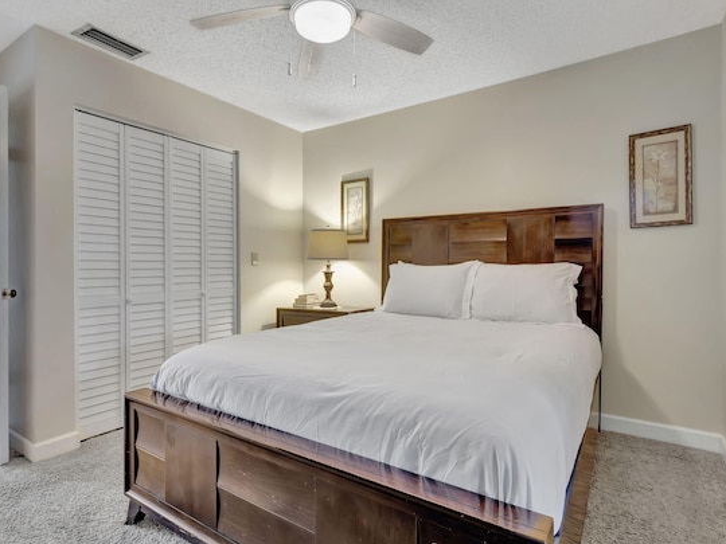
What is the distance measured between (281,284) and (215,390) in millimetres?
2613

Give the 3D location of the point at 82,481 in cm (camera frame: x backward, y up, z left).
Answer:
(-217, -110, 147)

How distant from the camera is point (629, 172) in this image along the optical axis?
9.21ft

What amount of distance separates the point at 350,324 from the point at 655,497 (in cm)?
175

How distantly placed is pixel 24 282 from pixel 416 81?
2.97 metres

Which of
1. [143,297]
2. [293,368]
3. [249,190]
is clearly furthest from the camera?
[249,190]

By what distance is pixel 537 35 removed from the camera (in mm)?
2603

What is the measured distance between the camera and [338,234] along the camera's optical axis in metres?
3.87

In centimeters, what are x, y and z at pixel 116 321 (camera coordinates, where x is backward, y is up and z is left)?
(-287, -35, 171)

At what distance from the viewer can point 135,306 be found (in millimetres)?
2984

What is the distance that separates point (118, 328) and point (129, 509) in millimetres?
1424

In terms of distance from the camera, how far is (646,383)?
2.78 m

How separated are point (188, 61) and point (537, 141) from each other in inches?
99.9

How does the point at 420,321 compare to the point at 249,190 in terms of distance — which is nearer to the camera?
the point at 420,321

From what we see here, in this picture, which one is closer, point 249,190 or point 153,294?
point 153,294

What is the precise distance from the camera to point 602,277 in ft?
9.51

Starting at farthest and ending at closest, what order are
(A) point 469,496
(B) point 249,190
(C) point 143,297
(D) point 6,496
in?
(B) point 249,190 > (C) point 143,297 > (D) point 6,496 > (A) point 469,496

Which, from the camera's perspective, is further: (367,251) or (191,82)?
(367,251)

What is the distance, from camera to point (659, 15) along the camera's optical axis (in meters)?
2.44

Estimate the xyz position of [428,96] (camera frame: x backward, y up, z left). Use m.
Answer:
(-3.52, 1.46, -0.54)

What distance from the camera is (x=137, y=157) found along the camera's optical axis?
3.00 metres

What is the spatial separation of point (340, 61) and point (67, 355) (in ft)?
8.55

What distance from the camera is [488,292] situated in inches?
110
